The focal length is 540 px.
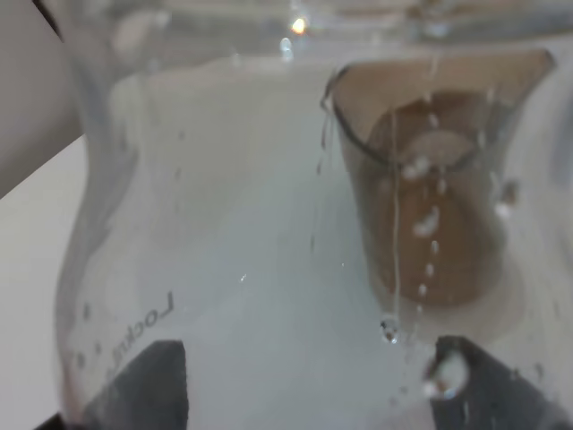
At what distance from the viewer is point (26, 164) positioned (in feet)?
0.999

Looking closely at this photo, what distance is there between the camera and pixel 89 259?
25.3 cm

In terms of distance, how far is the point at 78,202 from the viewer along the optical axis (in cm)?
27.5

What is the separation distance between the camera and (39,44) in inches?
11.25

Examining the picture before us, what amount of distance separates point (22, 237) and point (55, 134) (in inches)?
2.64

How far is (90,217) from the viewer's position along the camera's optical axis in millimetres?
267

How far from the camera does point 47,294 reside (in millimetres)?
248

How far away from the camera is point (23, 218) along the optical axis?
27.8cm

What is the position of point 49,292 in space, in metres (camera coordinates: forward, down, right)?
(0.248, 0.037, -0.107)

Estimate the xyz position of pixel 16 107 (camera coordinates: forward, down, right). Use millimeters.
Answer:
(301, -57, -147)

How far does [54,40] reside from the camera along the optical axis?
29.0 cm

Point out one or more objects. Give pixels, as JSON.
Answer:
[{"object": "bottle", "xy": [225, 268]}]
